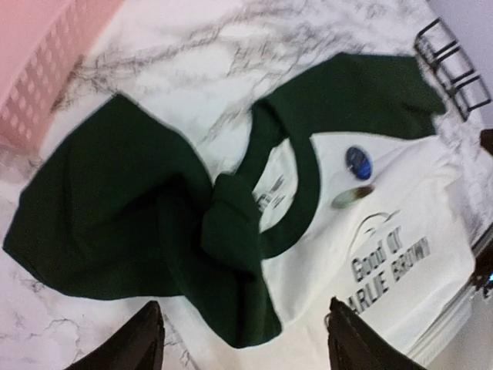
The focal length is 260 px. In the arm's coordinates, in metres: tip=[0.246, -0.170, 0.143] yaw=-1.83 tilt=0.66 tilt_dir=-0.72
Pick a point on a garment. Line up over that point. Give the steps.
Garment: at (105, 227)
Where the gripper would land: (206, 277)
Offset right in the image ≈ -0.076 m
Offset up in the image ≈ 0.029 m
Image right, in the arm's axes = (cos(yaw), sin(yaw)) = (cos(-1.83), sin(-1.83)) = (-0.256, -0.967)
Image up, in the arm's axes = (-sin(yaw), cos(yaw)) = (0.967, -0.256)
Move = offset right × image right + offset up × image up = -0.076 × (-0.256, -0.967) + 0.029 × (0.967, -0.256) = (0.047, 0.066) m
New position = tip + move = (0.246, -0.170) + (0.047, 0.066) = (0.293, -0.104) m
Distance to move = √(0.047² + 0.066²) = 0.081 m
Lined up to begin with (within 0.02 m)? 0.081 ≥ 0.02, so no
